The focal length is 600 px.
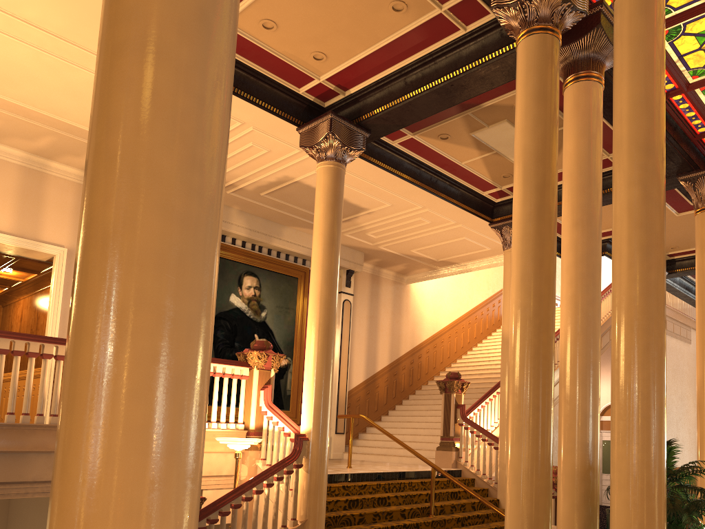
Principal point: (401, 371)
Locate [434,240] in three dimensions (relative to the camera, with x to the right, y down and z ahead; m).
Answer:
(0.72, -2.83, 12.98)

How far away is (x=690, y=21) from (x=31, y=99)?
7.92m

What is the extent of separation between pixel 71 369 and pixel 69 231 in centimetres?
992

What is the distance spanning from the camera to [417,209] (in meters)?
11.2

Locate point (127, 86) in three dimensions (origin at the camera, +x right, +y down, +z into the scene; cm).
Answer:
(-68, -70, 147)

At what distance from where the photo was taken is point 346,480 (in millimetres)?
8730

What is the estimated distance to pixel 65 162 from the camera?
9.68 meters

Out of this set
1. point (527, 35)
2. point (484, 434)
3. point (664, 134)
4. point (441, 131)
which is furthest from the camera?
point (484, 434)

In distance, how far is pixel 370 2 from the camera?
5.73 meters

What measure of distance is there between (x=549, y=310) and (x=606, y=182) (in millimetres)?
5622

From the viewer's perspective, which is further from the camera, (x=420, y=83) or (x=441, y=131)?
(x=441, y=131)

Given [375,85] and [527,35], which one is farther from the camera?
[375,85]

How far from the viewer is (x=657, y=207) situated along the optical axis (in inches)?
160

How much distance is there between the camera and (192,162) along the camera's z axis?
152 cm

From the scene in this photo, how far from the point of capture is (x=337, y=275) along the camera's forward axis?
23.8 ft

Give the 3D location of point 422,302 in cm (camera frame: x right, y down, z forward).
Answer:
(60, -190, 1649)

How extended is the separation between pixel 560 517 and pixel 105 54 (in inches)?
183

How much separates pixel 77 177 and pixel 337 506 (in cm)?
714

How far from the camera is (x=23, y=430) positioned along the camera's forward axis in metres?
5.90

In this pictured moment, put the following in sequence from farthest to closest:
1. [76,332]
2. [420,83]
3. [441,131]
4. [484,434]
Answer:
[484,434] > [441,131] > [420,83] > [76,332]

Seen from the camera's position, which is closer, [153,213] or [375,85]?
[153,213]

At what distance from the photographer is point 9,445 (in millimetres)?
5804

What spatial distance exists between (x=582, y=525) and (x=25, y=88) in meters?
8.41
